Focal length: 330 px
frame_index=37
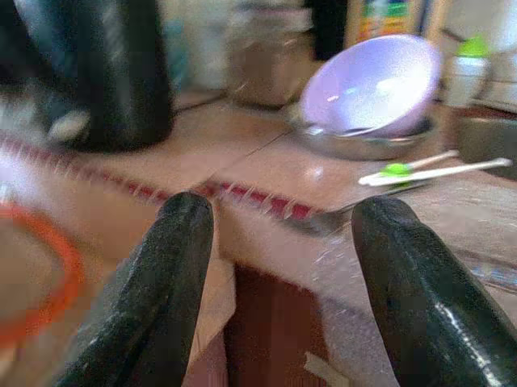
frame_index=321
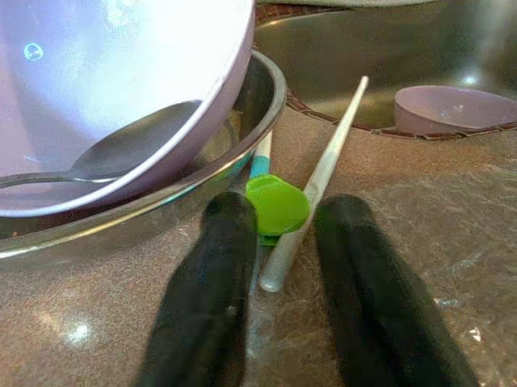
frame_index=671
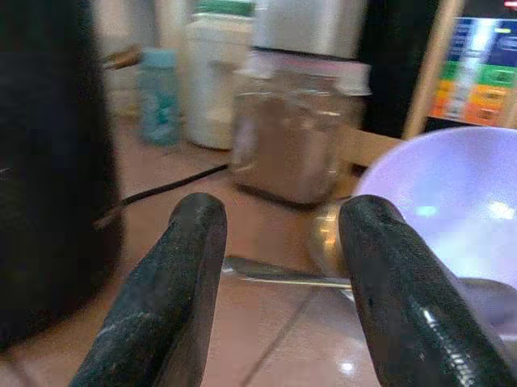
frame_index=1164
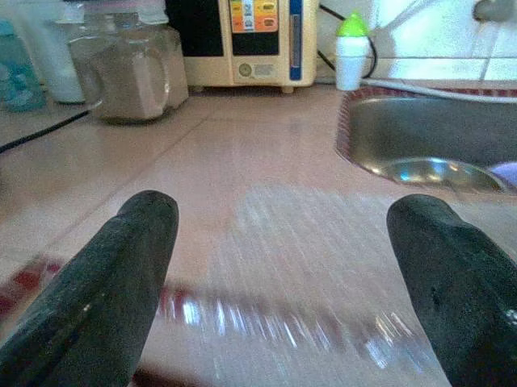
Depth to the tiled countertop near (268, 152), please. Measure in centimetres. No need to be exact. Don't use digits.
Thirty-three centimetres.
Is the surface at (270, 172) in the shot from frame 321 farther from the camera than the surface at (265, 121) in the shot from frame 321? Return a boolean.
True
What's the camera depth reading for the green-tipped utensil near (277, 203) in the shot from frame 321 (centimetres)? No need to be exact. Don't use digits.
Twelve centimetres.
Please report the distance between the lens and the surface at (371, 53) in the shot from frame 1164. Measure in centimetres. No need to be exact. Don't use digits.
Fifty-seven centimetres.
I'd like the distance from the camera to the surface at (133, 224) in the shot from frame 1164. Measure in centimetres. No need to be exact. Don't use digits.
Eight centimetres.
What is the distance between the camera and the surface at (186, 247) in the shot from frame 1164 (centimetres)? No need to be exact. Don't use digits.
Twenty-two centimetres.
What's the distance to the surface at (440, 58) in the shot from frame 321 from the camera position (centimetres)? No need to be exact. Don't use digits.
Forty-eight centimetres.
